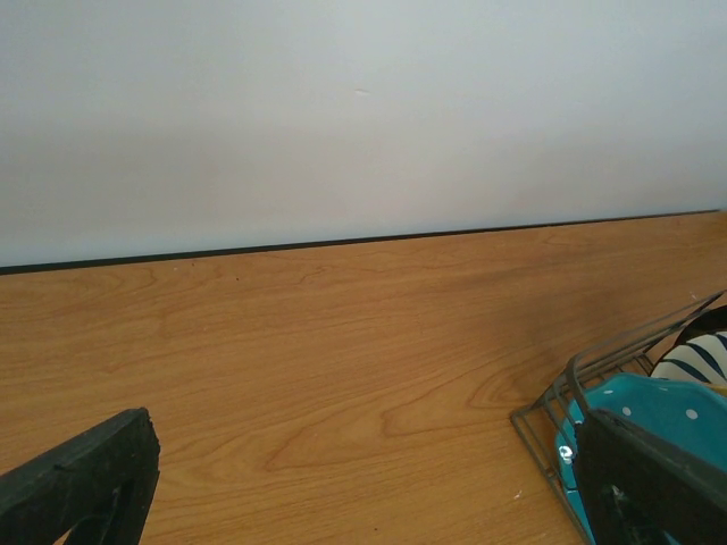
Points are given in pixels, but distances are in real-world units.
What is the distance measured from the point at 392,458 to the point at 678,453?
1.139ft

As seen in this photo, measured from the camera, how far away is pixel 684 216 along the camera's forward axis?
2.223 feet

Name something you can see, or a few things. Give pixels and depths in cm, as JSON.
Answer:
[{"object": "wall", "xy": [342, 114], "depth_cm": 35.3}]

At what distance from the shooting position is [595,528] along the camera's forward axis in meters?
0.085

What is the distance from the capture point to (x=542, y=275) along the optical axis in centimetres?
54.5

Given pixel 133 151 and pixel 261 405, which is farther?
pixel 261 405

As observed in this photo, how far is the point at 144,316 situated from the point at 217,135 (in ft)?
0.590

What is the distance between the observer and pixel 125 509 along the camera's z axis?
0.083m

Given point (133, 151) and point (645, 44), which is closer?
point (133, 151)

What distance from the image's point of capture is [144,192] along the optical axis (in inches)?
14.59

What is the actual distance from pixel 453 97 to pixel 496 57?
43 mm

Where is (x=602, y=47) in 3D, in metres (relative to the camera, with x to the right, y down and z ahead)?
(0.200, -0.186, 0.361)

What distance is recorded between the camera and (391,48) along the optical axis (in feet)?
1.028

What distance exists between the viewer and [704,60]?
40.8 centimetres

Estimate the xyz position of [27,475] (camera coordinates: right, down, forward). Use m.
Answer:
(-0.049, 0.029, 0.064)

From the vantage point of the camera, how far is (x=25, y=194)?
341mm

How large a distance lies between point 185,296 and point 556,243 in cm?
45.5

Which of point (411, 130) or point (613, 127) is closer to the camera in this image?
point (411, 130)
